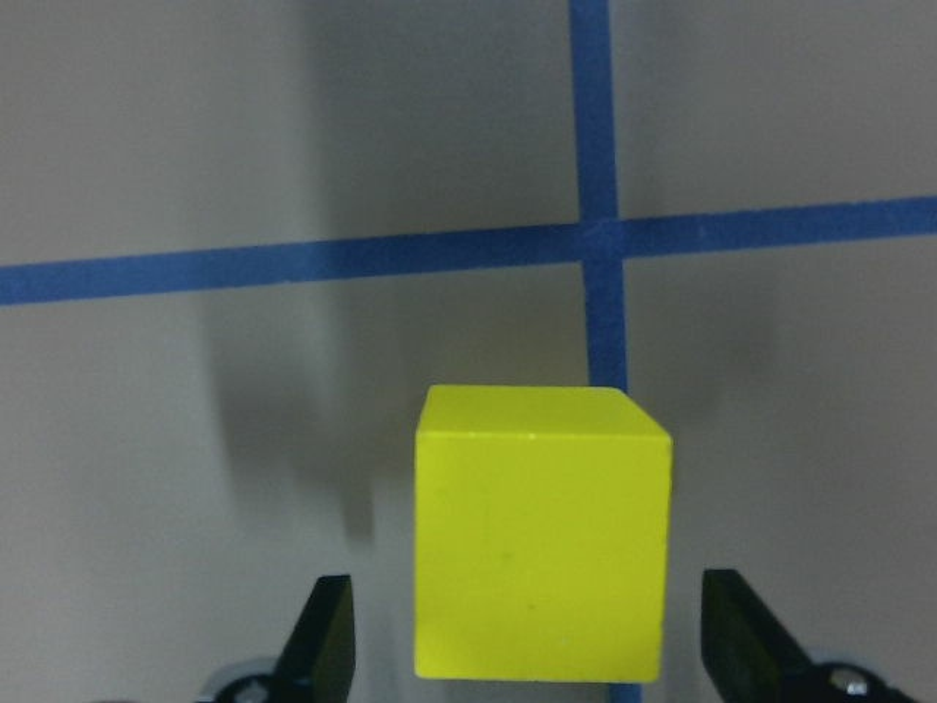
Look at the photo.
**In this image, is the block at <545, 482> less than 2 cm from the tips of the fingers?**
No

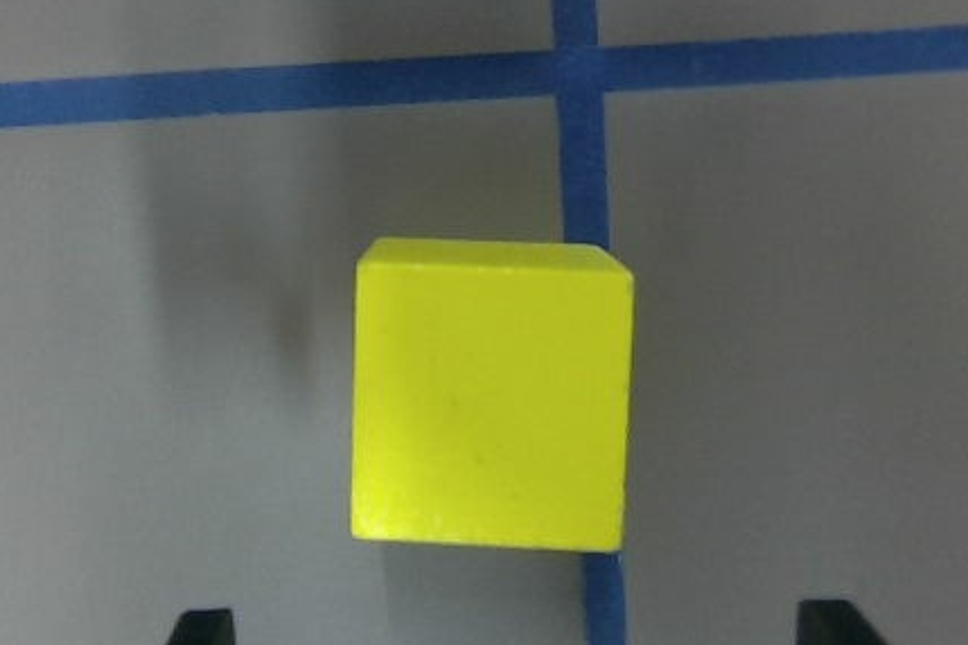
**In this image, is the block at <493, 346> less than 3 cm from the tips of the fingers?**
No

